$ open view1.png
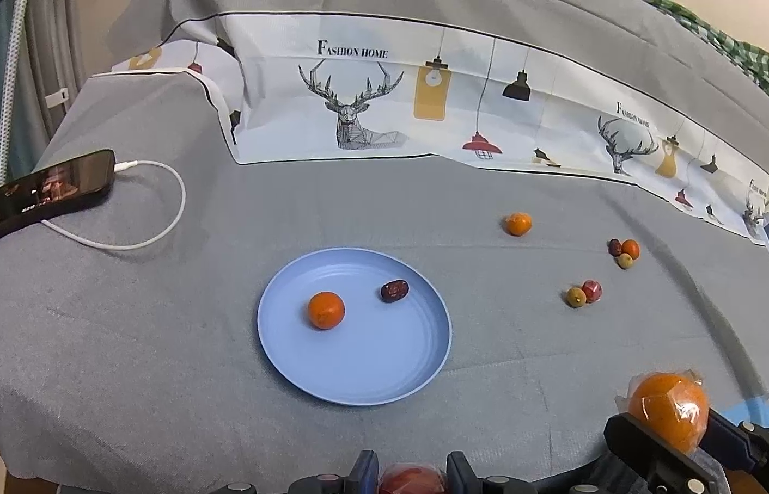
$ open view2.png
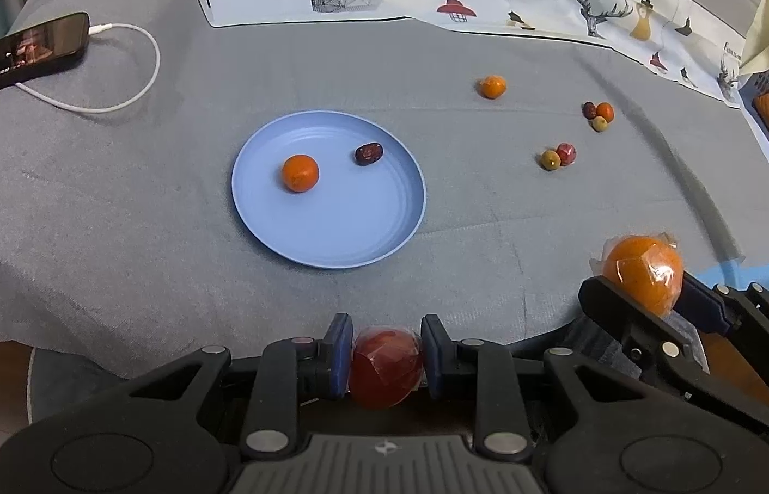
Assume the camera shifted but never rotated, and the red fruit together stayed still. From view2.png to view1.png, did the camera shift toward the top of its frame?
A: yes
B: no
A
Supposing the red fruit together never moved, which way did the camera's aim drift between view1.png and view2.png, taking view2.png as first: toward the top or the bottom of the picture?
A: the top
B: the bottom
A
